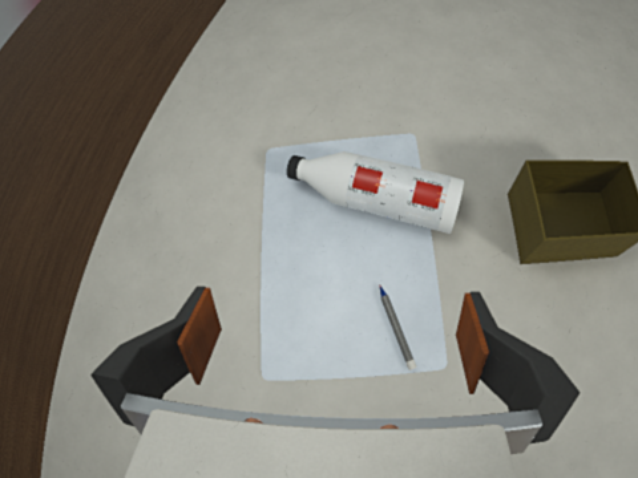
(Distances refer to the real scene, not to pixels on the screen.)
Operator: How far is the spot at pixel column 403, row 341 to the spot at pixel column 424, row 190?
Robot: 163 millimeters.
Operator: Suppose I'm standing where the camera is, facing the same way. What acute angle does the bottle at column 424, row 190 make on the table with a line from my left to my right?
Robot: 20°.
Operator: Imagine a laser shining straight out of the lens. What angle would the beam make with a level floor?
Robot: 66°.
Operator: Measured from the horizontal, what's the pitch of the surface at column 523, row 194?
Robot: 90°.
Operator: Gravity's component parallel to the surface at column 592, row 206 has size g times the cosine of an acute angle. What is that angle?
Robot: 90°.
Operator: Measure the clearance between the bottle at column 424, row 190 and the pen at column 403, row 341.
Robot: 76 millimeters.
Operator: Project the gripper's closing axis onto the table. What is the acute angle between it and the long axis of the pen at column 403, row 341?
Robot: 69°.
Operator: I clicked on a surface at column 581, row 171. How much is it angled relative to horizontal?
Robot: 90°.
